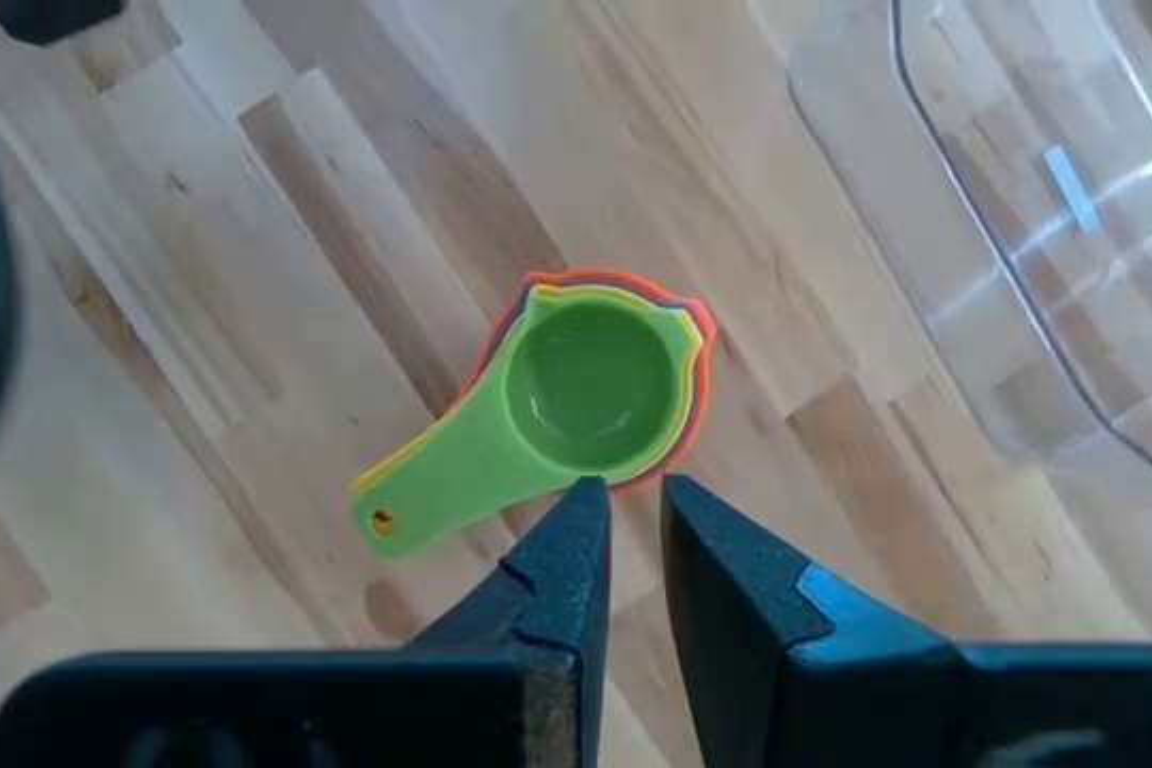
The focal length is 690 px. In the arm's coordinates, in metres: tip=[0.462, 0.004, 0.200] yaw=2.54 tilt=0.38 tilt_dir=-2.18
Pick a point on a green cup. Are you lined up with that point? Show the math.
Green cup: at (596, 395)
Where the gripper would land: (602, 444)
Gap right in the picture ≈ -0.002 m
Gap up in the picture ≈ 0.018 m
Picture right, in the arm's axes = (cos(yaw), sin(yaw)) = (cos(2.54), sin(2.54)) = (-0.824, 0.566)
Picture up, in the arm's axes = (-sin(yaw), cos(yaw)) = (-0.566, -0.824)
Move = gap right × picture right + gap up × picture up = -0.002 × (-0.824, 0.566) + 0.018 × (-0.566, -0.824) = (-0.009, -0.016) m
Goal = tip + move = (0.462, 0.004) + (-0.009, -0.016) = (0.453, -0.012) m
Length of the move = √((-0.009)² + (-0.016)²) = 0.018 m
Lined up (within 0.02 m)? 0.018 < 0.02, so yes
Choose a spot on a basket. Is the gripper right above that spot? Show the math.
Basket: at (1076, 235)
Where the gripper would land: (602, 444)
Gap right in the picture ≈ 0.229 m
Gap up in the picture ≈ 0.098 m
Picture right, in the arm's axes = (cos(yaw), sin(yaw)) = (cos(2.54), sin(2.54)) = (-0.824, 0.566)
Picture up, in the arm's axes = (-sin(yaw), cos(yaw)) = (-0.566, -0.824)
Move = gap right × picture right + gap up × picture up = 0.229 × (-0.824, 0.566) + 0.098 × (-0.566, -0.824) = (-0.244, 0.049) m
Goal = tip + move = (0.462, 0.004) + (-0.244, 0.049) = (0.218, 0.053) m
Length of the move = √((-0.244)² + 0.049²) = 0.249 m
Lined up (within 0.02 m)? 0.249 ≥ 0.02, so no
